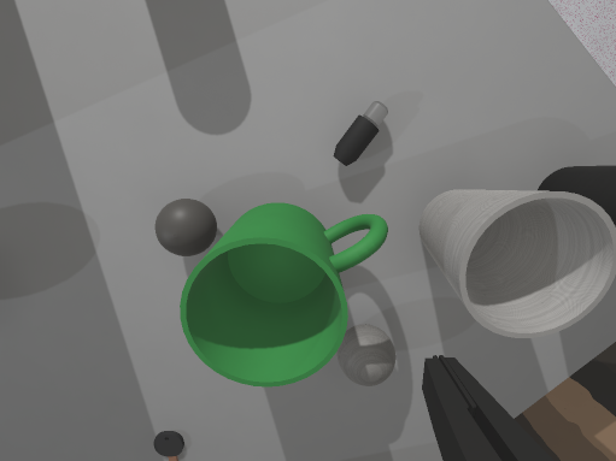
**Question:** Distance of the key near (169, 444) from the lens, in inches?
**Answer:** 11.2 inches

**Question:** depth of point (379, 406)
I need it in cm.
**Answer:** 28.1 centimetres

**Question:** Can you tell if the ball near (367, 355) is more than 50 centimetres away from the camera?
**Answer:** no

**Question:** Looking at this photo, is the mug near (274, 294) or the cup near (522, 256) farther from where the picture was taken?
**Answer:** the mug

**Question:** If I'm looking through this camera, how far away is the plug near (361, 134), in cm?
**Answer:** 20.1 centimetres

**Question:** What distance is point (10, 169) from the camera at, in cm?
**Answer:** 22.2 centimetres

